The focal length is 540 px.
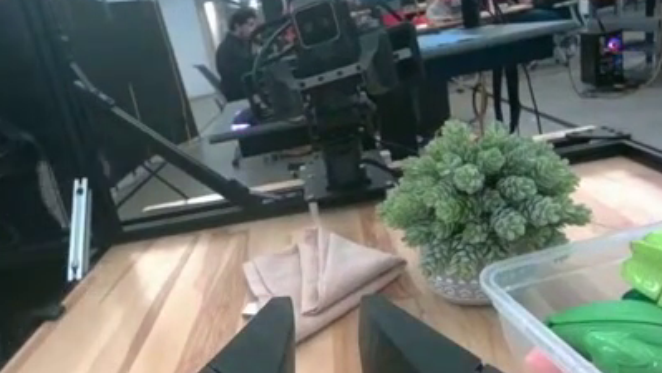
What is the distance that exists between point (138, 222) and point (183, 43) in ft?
14.840

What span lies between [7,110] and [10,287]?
0.920 ft

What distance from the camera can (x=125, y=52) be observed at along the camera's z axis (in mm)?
4812

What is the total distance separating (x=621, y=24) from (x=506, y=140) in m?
5.506

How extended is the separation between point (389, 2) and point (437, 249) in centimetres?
91.8

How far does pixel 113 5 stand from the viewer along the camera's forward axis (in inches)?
188.72

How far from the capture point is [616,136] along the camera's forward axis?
779 millimetres

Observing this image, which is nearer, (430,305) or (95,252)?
(430,305)

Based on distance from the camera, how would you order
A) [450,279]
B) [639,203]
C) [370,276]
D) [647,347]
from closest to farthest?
[647,347], [450,279], [370,276], [639,203]

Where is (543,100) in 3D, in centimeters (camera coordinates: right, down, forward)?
(193.1, -78.2, 522.7)

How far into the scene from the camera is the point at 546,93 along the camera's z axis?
545.3 cm

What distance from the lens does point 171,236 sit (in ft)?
2.514

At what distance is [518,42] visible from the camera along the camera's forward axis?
1180mm

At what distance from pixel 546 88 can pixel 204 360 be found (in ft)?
18.621

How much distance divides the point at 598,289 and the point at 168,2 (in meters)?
5.104

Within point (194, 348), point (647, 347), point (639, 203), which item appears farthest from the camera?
point (639, 203)

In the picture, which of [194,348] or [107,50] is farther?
[107,50]

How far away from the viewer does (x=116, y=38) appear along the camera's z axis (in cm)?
477.1

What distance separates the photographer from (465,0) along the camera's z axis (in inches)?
64.89

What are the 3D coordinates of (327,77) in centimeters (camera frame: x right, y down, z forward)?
(-0.5, -11.5, 58.1)

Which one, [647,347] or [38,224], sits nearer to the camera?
[647,347]

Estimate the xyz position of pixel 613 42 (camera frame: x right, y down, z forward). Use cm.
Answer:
(249.8, -127.8, 516.6)

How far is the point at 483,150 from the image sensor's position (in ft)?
1.396
